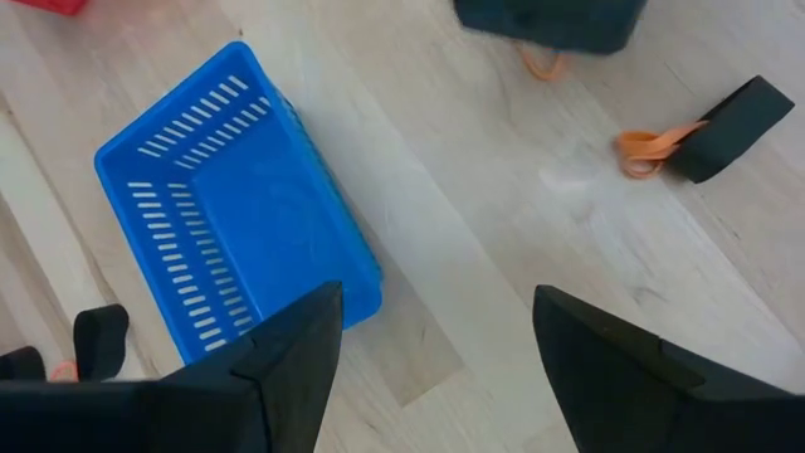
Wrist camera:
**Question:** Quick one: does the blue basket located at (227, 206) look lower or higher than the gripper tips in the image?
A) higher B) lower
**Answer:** A

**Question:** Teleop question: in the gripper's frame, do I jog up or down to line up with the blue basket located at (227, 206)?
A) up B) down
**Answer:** B

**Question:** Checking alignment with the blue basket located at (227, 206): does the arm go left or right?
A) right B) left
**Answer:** B

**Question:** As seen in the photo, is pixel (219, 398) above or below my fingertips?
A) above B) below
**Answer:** B

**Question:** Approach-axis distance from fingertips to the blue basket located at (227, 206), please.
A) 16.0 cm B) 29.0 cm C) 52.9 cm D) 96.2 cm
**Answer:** A

